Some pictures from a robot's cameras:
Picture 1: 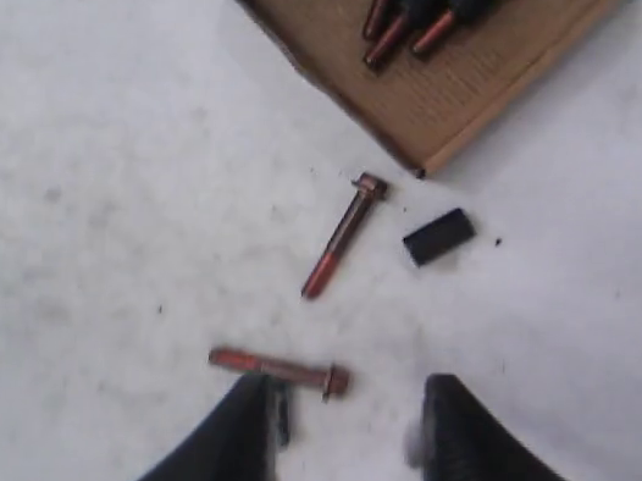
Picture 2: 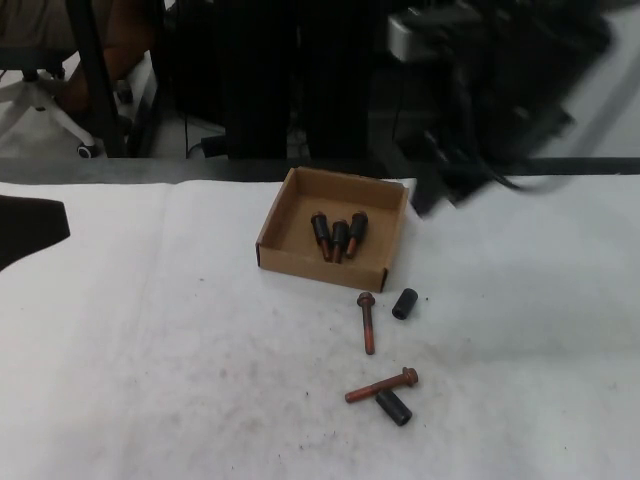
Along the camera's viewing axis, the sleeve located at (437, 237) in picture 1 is 29.4 cm out.
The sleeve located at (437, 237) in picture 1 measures 1.7 cm across.
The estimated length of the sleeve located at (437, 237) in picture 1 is 3.3 cm.
